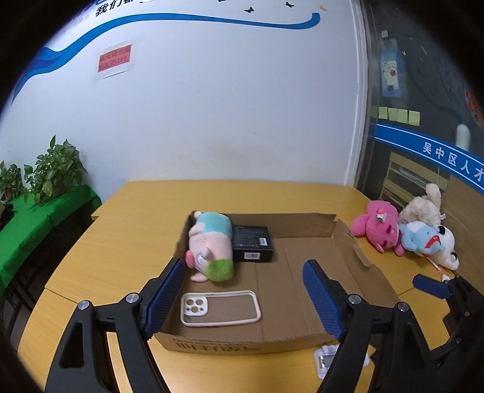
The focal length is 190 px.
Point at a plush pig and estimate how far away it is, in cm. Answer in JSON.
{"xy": [209, 254], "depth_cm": 35.5}
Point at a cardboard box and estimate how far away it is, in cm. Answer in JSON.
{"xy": [289, 325], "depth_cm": 30.9}
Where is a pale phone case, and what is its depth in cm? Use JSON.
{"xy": [236, 307], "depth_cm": 33.3}
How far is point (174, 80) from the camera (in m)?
0.735
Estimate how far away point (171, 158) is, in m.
0.923
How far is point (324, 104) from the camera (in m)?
0.818
